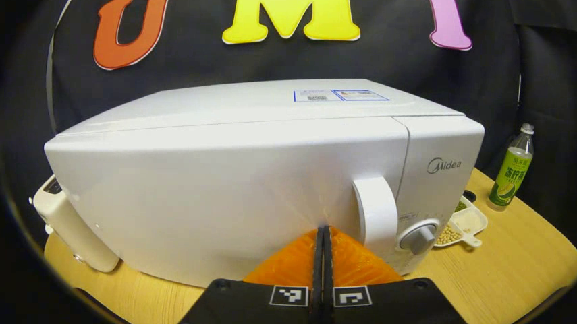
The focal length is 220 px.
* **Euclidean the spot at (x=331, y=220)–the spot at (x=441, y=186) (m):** 0.08
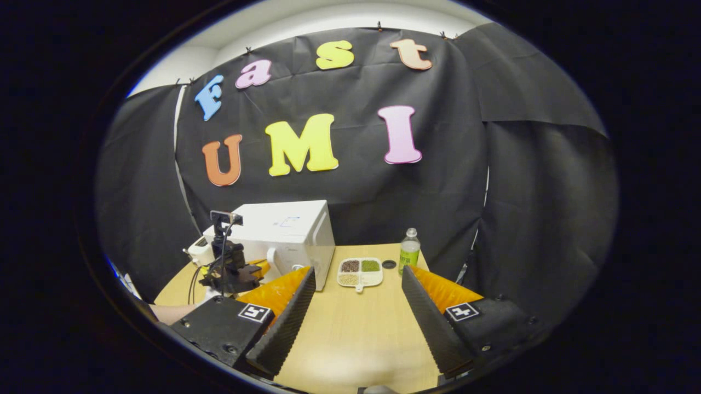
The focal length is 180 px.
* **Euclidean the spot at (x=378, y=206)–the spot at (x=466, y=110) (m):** 0.74
